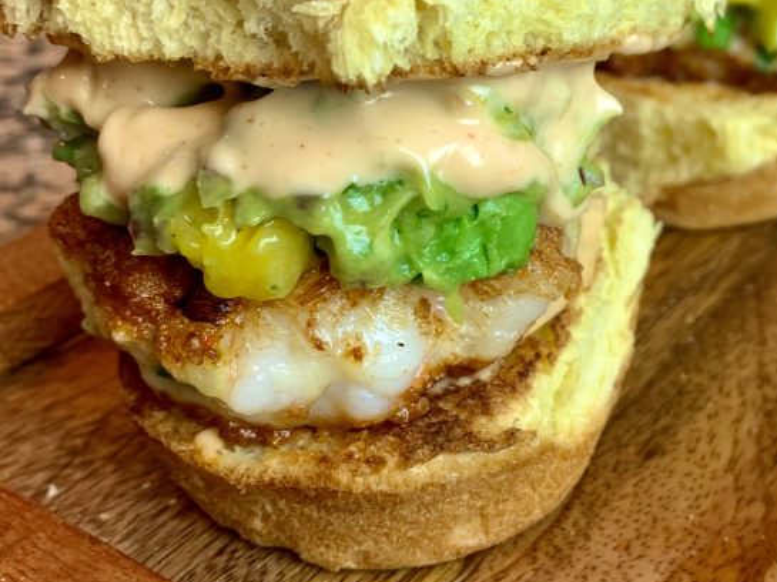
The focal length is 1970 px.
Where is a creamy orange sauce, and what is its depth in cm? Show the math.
Position in the image: (344, 131)
Opposite edges: (33, 109), (593, 131)
Span in the image = sqrt((593 - 33)^2 + (131 - 109)^2) = 560 px
Actual span ≈ 7.1 cm
Distance from the camera = focal length * actual span / span in the image = 1970 * 7.1 / 560 = 25.0 cm
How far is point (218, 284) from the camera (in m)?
0.25
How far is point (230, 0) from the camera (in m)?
0.24
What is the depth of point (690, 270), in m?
0.33
